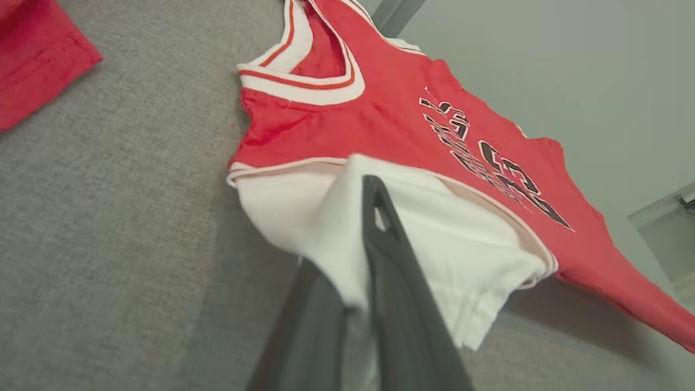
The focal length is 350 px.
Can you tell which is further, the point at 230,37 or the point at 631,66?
the point at 631,66

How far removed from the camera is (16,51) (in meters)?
0.13

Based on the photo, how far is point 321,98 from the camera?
220mm

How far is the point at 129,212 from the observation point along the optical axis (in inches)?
5.37

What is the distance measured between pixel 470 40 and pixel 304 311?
0.78 metres

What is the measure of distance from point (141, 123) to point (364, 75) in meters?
0.17

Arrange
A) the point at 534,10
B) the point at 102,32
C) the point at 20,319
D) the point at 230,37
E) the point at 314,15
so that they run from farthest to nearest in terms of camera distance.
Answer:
the point at 534,10 → the point at 314,15 → the point at 230,37 → the point at 102,32 → the point at 20,319

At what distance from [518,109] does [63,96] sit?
88.2cm

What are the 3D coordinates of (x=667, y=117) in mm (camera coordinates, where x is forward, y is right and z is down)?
(818, 785, -189)

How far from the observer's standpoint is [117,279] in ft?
0.41

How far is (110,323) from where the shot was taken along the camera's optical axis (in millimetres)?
119

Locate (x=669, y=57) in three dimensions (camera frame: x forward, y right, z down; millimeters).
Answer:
(705, 695, -296)

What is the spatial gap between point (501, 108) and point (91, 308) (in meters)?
0.87

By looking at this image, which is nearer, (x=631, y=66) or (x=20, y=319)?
(x=20, y=319)

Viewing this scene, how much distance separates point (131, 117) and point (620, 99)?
0.99 meters

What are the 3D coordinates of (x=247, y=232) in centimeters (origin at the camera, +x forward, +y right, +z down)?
(15.9, -4.5, 1.7)

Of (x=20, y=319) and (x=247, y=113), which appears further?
(x=247, y=113)

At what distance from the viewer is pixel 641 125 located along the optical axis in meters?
0.84

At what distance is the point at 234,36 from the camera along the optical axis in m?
0.22

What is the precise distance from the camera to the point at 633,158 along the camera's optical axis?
0.92 m

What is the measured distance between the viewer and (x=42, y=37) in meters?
0.14

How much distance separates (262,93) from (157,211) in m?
0.09

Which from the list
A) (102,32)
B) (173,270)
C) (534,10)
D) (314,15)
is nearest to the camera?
(173,270)
